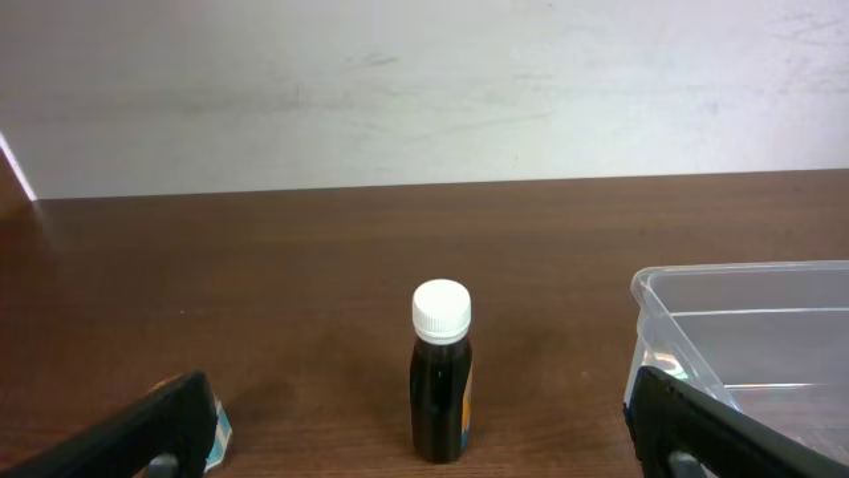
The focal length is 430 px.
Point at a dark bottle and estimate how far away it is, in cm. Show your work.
Position in the image: (441, 365)
Edges: (410, 371), (471, 371)
Apparent size = 471 - 410 = 61 px
Real size ≈ 3.3 cm
Distance from the camera = focal length * real size / apparent size = 430 * 3.3 / 61 = 23.3 cm
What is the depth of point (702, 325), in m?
0.270
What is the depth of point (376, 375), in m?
0.320
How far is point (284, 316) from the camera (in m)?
0.382
